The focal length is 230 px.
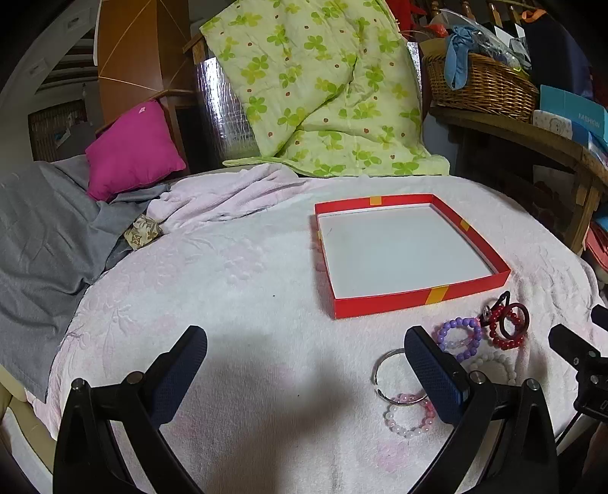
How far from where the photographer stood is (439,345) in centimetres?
20.3

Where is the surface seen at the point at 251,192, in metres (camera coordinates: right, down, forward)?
(-0.135, -0.177, 0.572)

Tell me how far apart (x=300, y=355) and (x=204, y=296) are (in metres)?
0.175

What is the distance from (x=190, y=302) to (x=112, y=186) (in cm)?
60.2

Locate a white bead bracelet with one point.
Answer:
(492, 364)

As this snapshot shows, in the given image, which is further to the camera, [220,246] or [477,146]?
[477,146]

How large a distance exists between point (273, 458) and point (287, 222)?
408 mm

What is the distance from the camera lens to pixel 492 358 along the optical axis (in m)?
0.173

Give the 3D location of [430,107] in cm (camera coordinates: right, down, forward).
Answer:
(58.6, -70.9, 78.8)

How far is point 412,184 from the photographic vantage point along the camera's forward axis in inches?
23.28

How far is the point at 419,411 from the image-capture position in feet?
0.521

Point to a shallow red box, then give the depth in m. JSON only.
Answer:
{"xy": [395, 302], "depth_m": 0.243}

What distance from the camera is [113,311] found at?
31.5 cm

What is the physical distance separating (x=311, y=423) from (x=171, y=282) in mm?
319

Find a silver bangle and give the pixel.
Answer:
(383,366)

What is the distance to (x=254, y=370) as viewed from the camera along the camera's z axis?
0.219m

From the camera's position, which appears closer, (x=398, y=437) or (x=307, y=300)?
(x=398, y=437)

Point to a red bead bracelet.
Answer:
[507,336]

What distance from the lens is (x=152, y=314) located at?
0.298 m

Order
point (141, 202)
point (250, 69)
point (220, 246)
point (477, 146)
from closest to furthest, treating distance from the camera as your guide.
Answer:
1. point (220, 246)
2. point (141, 202)
3. point (250, 69)
4. point (477, 146)

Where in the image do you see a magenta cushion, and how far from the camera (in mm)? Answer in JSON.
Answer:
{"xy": [133, 149], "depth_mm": 564}

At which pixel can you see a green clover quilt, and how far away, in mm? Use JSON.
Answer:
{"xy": [323, 87], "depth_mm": 720}

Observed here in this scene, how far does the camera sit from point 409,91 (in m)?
0.720
